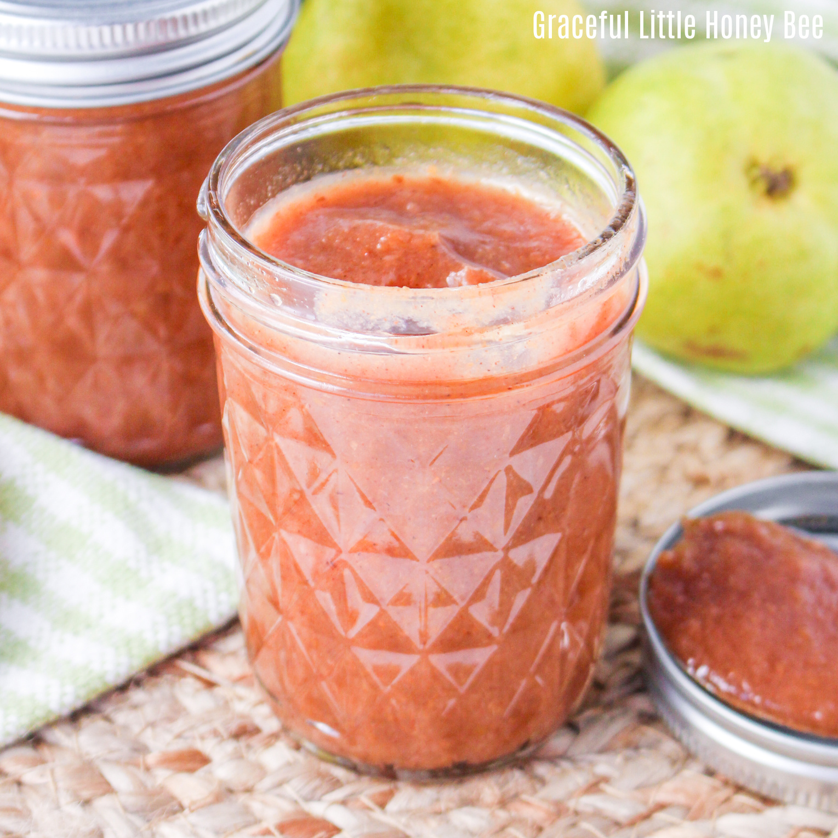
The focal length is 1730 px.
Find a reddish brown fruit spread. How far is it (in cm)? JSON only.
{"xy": [427, 490], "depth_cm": 26.2}
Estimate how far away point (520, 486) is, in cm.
26.6
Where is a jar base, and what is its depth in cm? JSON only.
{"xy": [421, 773], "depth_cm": 29.4}
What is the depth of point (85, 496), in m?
0.338
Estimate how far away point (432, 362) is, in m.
0.250
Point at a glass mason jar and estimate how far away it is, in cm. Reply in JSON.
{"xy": [425, 438], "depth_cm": 25.7}
